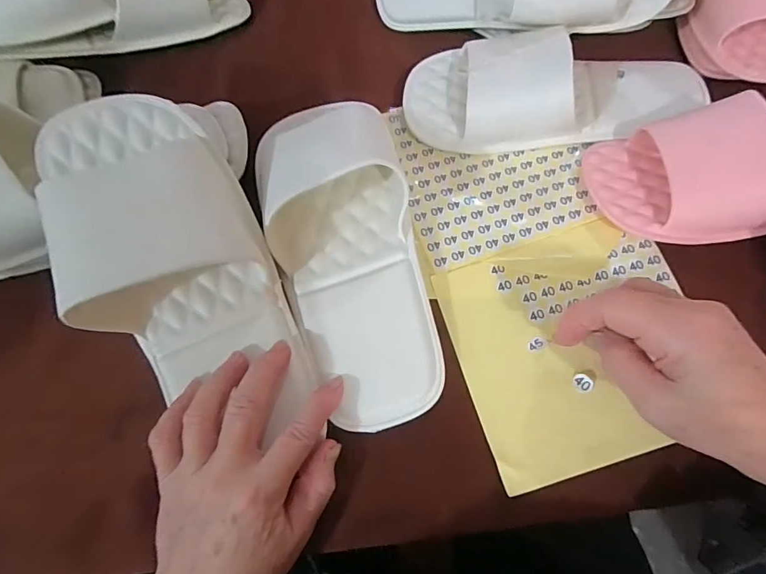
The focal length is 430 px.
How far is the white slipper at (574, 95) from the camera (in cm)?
34.0
